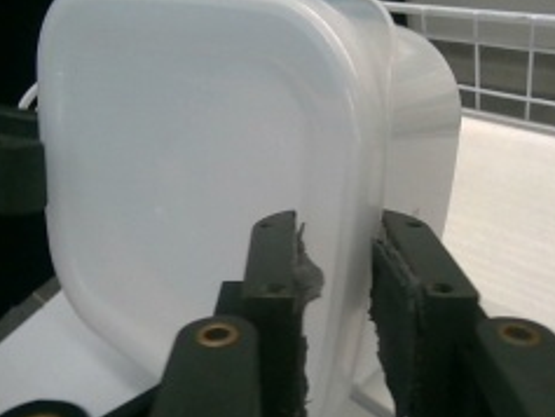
Okay, pixel (317, 237) versus pixel (190, 125): which one's closer to the camera?
1. pixel (317, 237)
2. pixel (190, 125)
1. pixel (317, 237)
Which is at a greater distance from the camera, pixel (190, 3) or pixel (97, 289)?
1. pixel (97, 289)
2. pixel (190, 3)
1. pixel (97, 289)
how far away is pixel (190, 3) from pixel (218, 3)
[inches]
0.5 in
